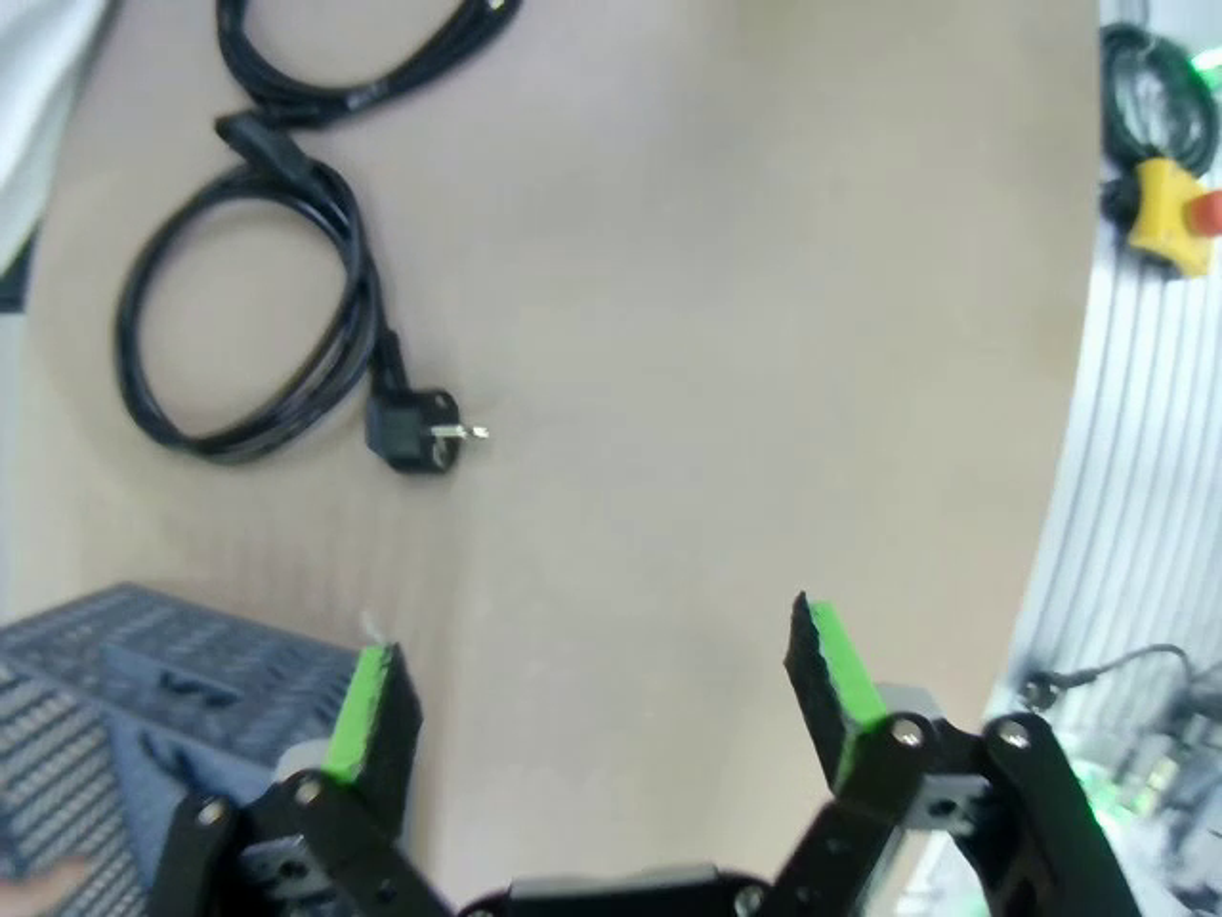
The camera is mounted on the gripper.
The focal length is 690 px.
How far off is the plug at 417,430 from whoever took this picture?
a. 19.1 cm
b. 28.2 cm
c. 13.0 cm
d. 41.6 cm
b.
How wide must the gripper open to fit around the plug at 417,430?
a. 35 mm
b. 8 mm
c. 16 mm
a.
